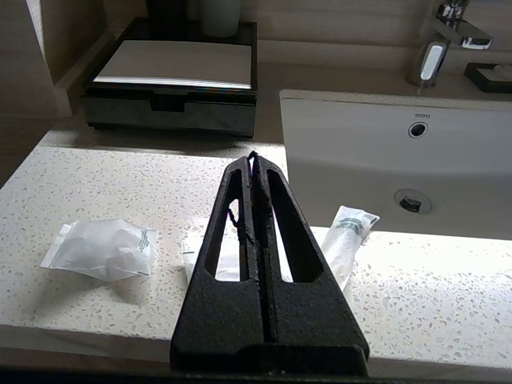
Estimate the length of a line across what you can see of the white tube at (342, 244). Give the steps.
Real size ≈ 3.1 cm
Endpoints: (325, 236), (356, 251)
Size in the image = √((356 − 325)² + (251 − 236)²) = 34 px
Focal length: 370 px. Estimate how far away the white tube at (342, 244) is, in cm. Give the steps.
Depth = focal length × real size ÷ size in the image = 370 × 3.1 ÷ 34 = 33.7 cm
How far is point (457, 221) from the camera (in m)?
0.55
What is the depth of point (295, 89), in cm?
61.6
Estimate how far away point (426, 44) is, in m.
0.58
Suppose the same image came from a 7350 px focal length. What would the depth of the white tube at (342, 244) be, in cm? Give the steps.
Depth = focal length × real size ÷ size in the image = 7350 × 3.1 ÷ 34 = 670.1 cm
